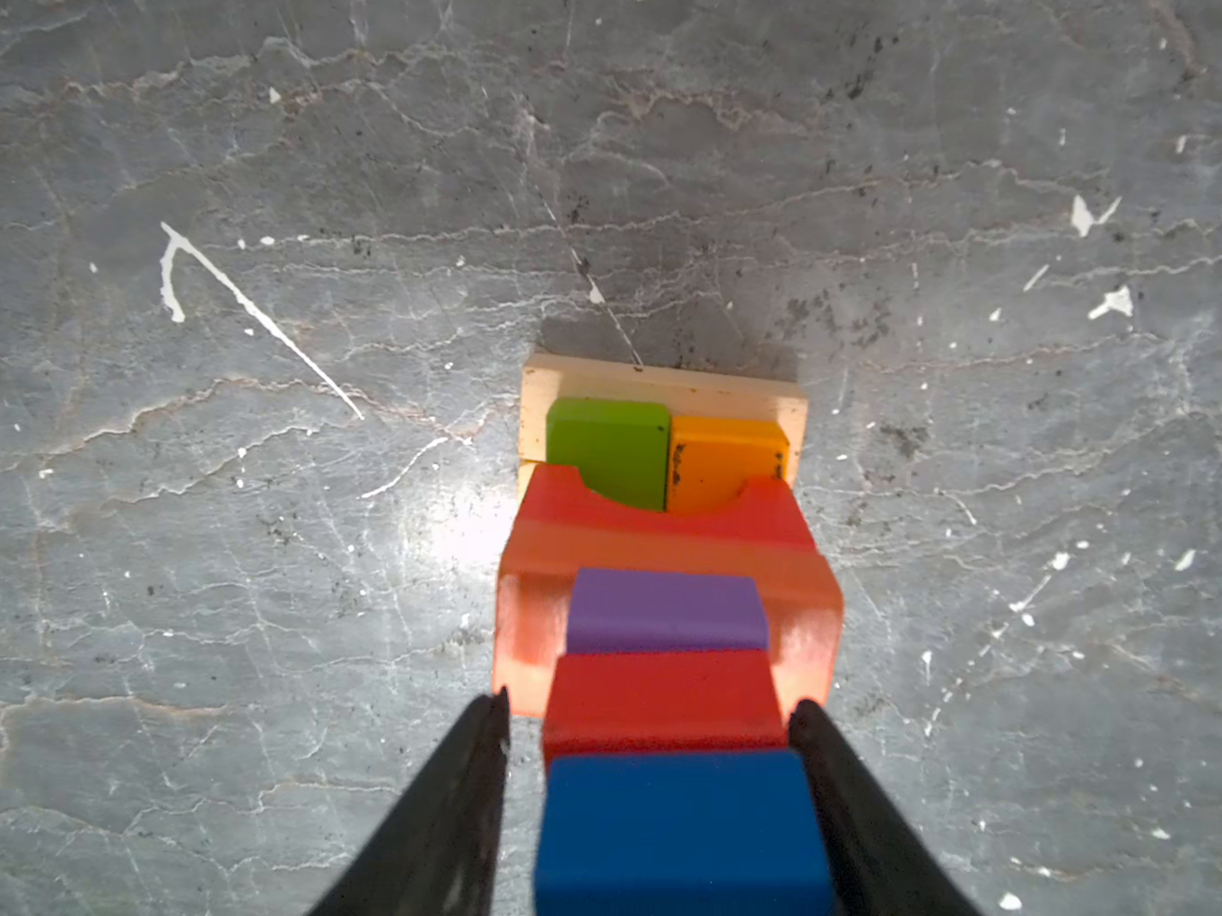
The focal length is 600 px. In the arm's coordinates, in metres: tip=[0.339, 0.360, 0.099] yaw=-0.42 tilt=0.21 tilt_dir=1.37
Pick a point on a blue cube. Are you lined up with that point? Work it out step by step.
Blue cube: at (680, 832)
Where the gripper would land: (653, 484)
Offset right in the image ≈ 0.005 m
Offset up in the image ≈ 0.012 m (measured parallel to the ground, though from here the point appears below the landing spot)
Image right, in the arm's axes = (cos(yaw), sin(yaw)) = (cos(-0.42), sin(-0.42)) = (0.913, -0.408)
Image up, in the arm's axes = (-sin(yaw), cos(yaw)) = (0.408, 0.913)
Move = offset right × image right + offset up × image up = 0.005 × (0.913, -0.408) + 0.012 × (0.408, 0.913) = (0.009, 0.009) m
Goal = tip + move = (0.339, 0.360) + (0.009, 0.009) = (0.348, 0.369) m
Length of the move = √(0.009² + 0.009²) = 0.013 m
Lined up (within 0.02 m)? 0.013 < 0.02, so yes
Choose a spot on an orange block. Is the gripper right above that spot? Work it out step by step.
Orange block: at (720, 452)
Where the gripper would land: (653, 484)
Offset right in the image ≈ 0.016 m
Offset up in the image ≈ 0.020 m
Image right, in the arm's axes = (cos(yaw), sin(yaw)) = (cos(-0.42), sin(-0.42)) = (0.913, -0.408)
Image up, in the arm's axes = (-sin(yaw), cos(yaw)) = (0.408, 0.913)
Move = offset right × image right + offset up × image up = 0.016 × (0.913, -0.408) + 0.020 × (0.408, 0.913) = (0.023, 0.012) m
Goal = tip + move = (0.339, 0.360) + (0.023, 0.012) = (0.362, 0.372) m
Length of the move = √(0.023² + 0.012²) = 0.026 m
Lined up (within 0.02 m)? 0.026 ≥ 0.02, so no
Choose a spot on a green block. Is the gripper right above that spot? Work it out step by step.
Green block: at (610, 444)
Where the gripper would land: (653, 484)
Offset right in the image ≈ -0.009 m
Offset up in the image ≈ 0.023 m
Image right, in the arm's axes = (cos(yaw), sin(yaw)) = (cos(-0.42), sin(-0.42)) = (0.913, -0.408)
Image up, in the arm's axes = (-sin(yaw), cos(yaw)) = (0.408, 0.913)
Move = offset right × image right + offset up × image up = -0.009 × (0.913, -0.408) + 0.023 × (0.408, 0.913) = (0.001, 0.025) m
Goal = tip + move = (0.339, 0.360) + (0.001, 0.025) = (0.340, 0.385) m
Length of the move = √(0.001² + 0.025²) = 0.025 m
Lined up (within 0.02 m)? 0.025 ≥ 0.02, so no
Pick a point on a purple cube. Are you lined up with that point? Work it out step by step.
Purple cube: at (667, 613)
Where the gripper would land: (653, 484)
Offset right in the image ≈ 0.004 m
Offset up in the image ≈ 0.018 m (measured parallel to the ground, though from here the point appears below the landing spot)
Image right, in the arm's axes = (cos(yaw), sin(yaw)) = (cos(-0.42), sin(-0.42)) = (0.913, -0.408)
Image up, in the arm's axes = (-sin(yaw), cos(yaw)) = (0.408, 0.913)
Move = offset right × image right + offset up × image up = 0.004 × (0.913, -0.408) + 0.018 × (0.408, 0.913) = (0.011, 0.015) m
Goal = tip + move = (0.339, 0.360) + (0.011, 0.015) = (0.350, 0.375) m
Length of the move = √(0.011² + 0.015²) = 0.019 m
Lined up (within 0.02 m)? 0.019 < 0.02, so yes
